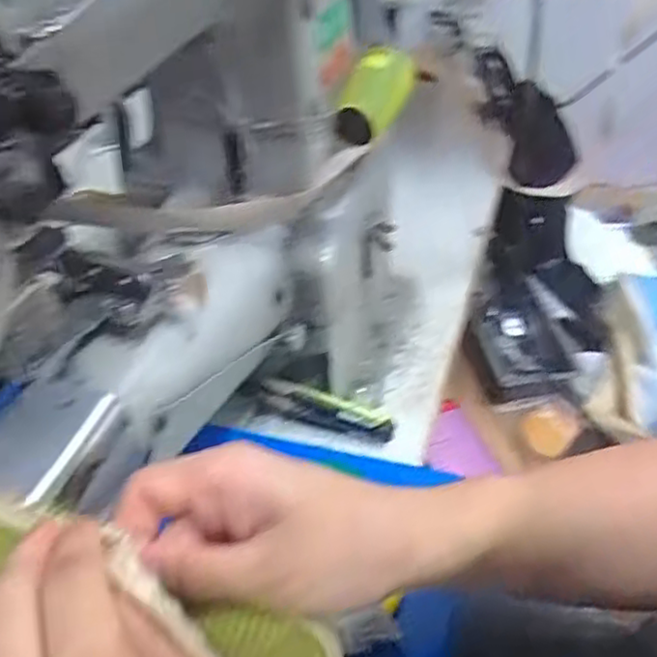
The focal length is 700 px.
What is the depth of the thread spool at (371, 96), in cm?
46.2
